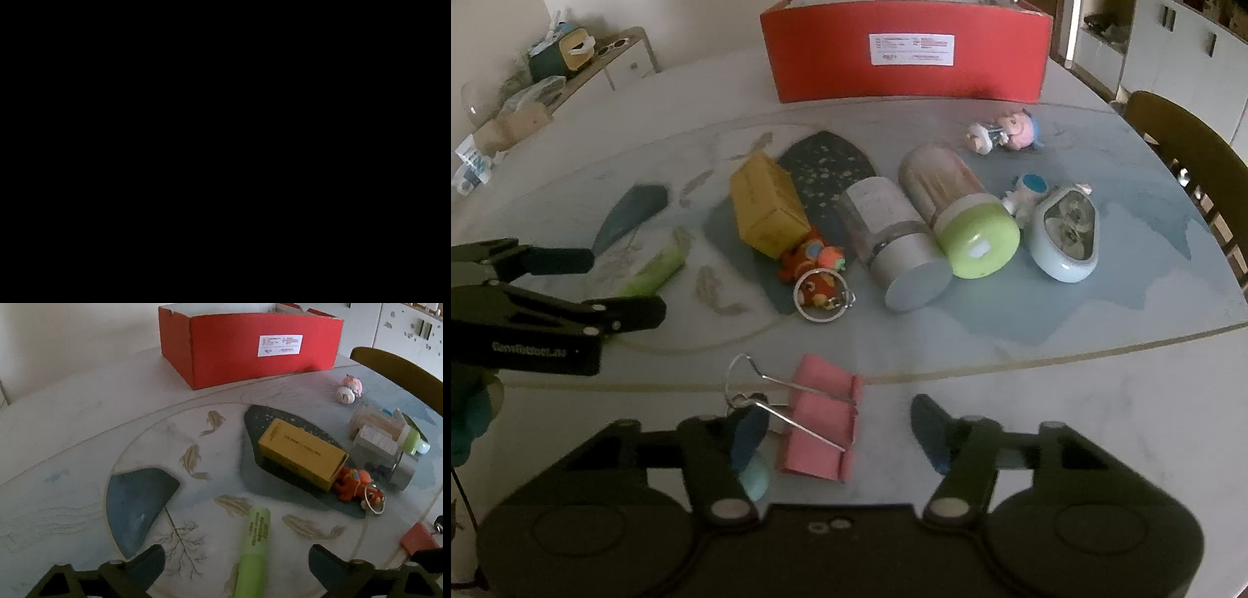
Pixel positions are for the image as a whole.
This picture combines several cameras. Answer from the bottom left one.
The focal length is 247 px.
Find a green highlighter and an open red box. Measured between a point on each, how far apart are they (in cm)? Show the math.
Green highlighter: at (252, 559), depth ≈ 15.4 cm
Open red box: at (249, 348), depth ≈ 30.8 cm
Gap in the image plane ≈ 24.2 cm
Depth gap = 30.8 − 15.4 = 15.4 cm
Straight-line distance = √(gap in the image plane² + depth gap²) = √(24.2² + 15.4²) = 28.7 cm
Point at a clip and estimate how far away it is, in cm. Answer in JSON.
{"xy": [417, 540], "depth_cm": 16.2}
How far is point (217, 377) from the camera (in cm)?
32.5
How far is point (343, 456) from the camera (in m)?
0.187
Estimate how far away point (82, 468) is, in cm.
22.2
